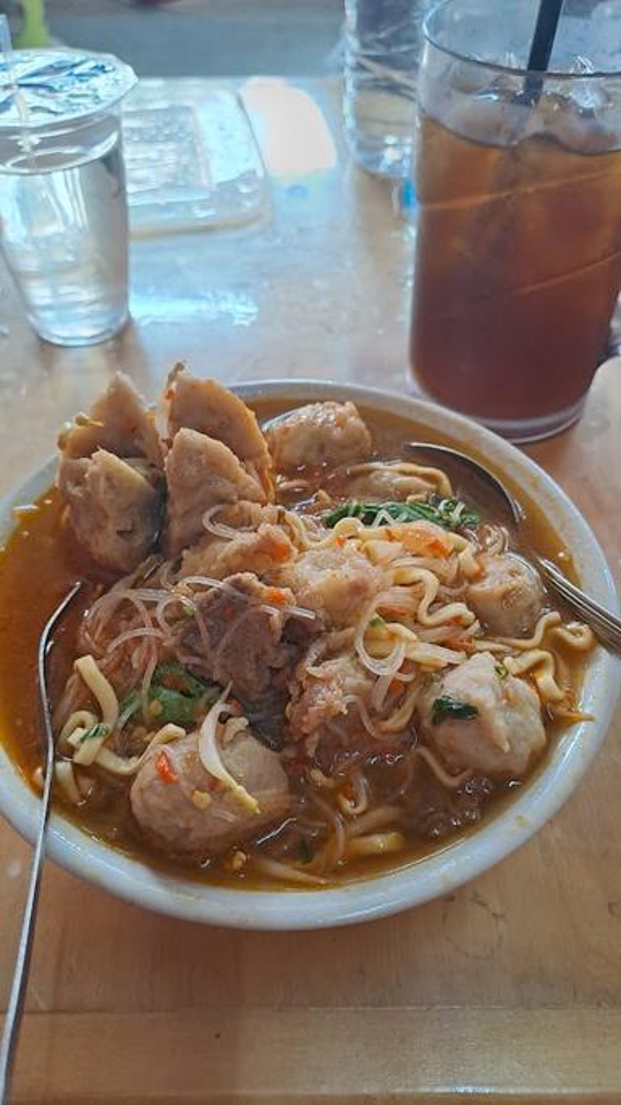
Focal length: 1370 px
what's the gap in depth from the green herb garnish at column 406, row 513 to the glass base at column 516, row 424
No need to be exact.
Answer:
3 inches
In three-dimensional space, how far apart are the meatball at column 206, row 798 and the green herb garnish at column 406, row 513? No need to be exact.
Answer:
5 inches
Tell me the distance between the dark meat piece at column 240, row 636 and the glass base at column 516, row 424. No need to be exact.
Answer:
7 inches
Between the surface at column 445, row 482 and the meatball at column 206, row 798, what's closest to the camera?
Answer:
the meatball at column 206, row 798
Checking: how far is the dark meat piece at column 240, row 636 from my camera right now? No need to be exact.
Answer:
15 inches
Give me the depth of the surface at column 125, row 325. No need to be exact.
Answer:
24 inches
In the actual world, the surface at column 0, row 411 is how far from the surface at column 125, row 325? No need to be exact.
Answer:
3 inches
